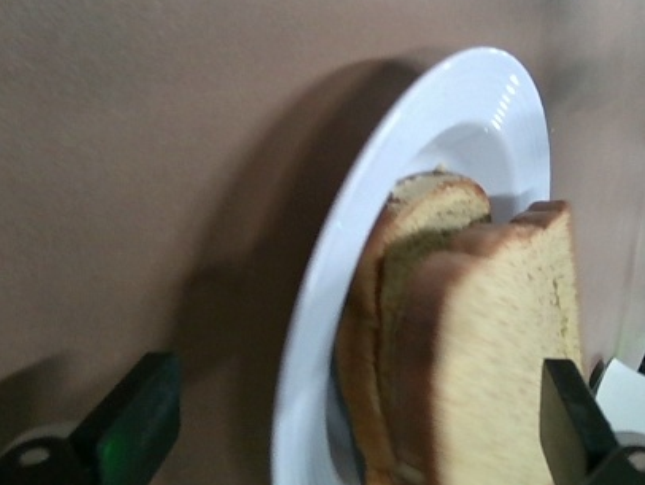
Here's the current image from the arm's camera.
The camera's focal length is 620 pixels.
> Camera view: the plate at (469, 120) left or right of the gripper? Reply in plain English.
My answer: right.
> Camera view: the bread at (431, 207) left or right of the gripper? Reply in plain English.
My answer: right.
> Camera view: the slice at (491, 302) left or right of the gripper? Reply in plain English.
My answer: right.
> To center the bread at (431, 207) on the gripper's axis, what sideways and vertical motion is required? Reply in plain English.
You'd move 23 mm right and 35 mm up.
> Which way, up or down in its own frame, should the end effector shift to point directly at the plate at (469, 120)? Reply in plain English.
Shift up.
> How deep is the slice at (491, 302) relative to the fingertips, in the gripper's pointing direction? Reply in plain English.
Still 65 mm.
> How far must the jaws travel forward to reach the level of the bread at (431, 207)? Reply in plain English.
Approx. 90 mm.
